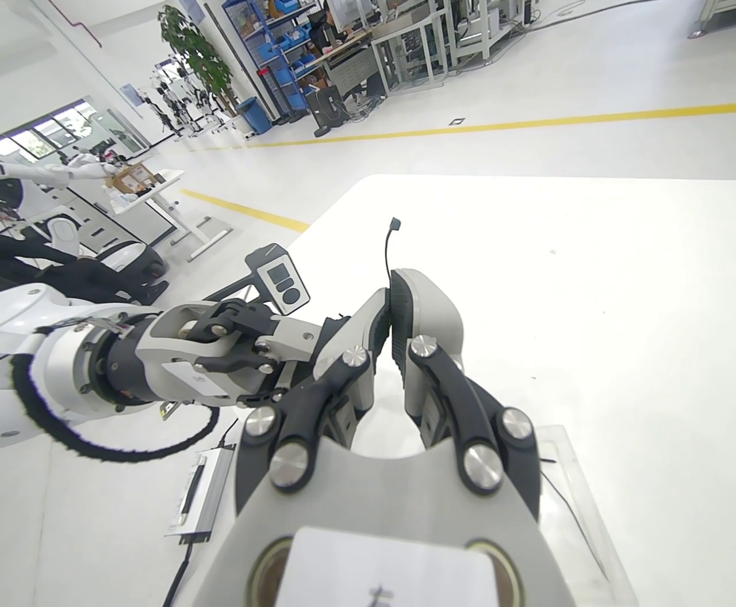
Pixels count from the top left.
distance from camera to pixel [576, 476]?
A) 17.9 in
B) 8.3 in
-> B)
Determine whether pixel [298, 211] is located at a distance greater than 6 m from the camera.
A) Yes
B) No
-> B)
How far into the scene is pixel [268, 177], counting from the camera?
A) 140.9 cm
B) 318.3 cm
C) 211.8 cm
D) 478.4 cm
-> B)
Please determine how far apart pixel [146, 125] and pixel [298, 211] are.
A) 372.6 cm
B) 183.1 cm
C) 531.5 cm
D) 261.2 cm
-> C)
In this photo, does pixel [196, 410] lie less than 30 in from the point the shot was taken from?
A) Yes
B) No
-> B)
